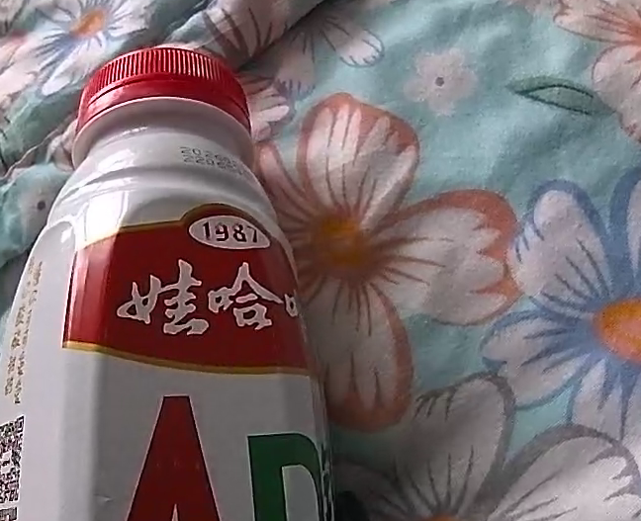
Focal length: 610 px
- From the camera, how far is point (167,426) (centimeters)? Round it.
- 8 centimeters
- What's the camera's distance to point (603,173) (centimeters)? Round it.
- 14 centimeters
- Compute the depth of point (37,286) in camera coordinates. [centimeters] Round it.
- 10 centimeters
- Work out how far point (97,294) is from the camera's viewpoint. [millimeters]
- 90 millimeters
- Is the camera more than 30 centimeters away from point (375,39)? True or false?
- False
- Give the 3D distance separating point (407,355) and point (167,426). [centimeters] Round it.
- 7 centimeters
